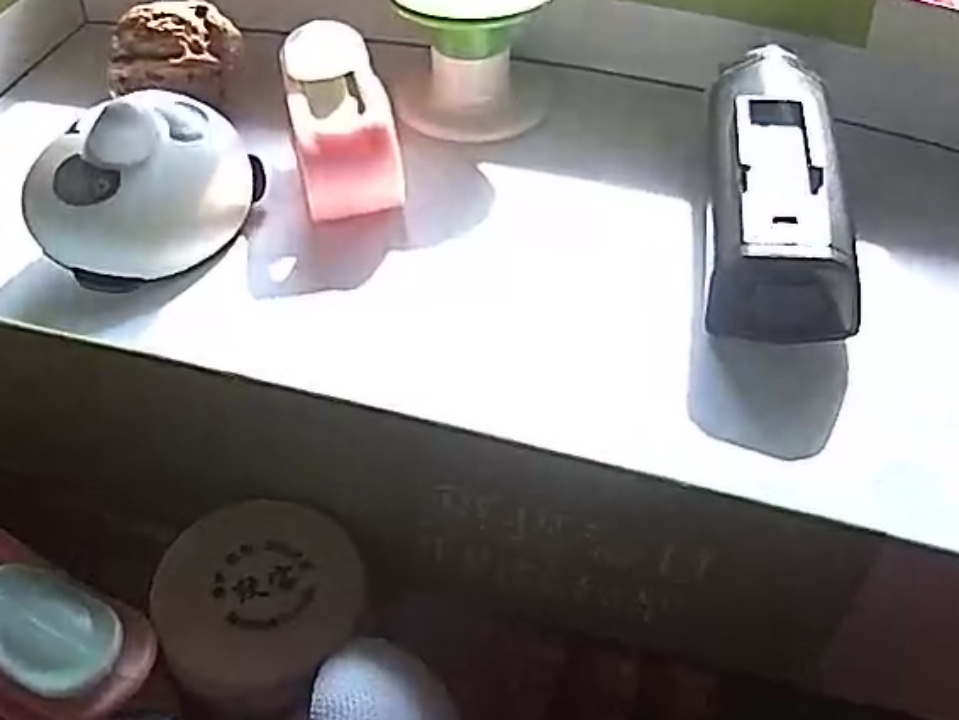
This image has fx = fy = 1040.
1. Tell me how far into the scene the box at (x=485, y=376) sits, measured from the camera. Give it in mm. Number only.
168
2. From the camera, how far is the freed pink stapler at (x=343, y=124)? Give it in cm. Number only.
18.3
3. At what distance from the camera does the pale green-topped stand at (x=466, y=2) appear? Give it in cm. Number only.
19.2
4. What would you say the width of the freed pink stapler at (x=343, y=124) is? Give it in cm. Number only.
1.9
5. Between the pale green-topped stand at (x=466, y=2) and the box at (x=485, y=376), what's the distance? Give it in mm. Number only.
81
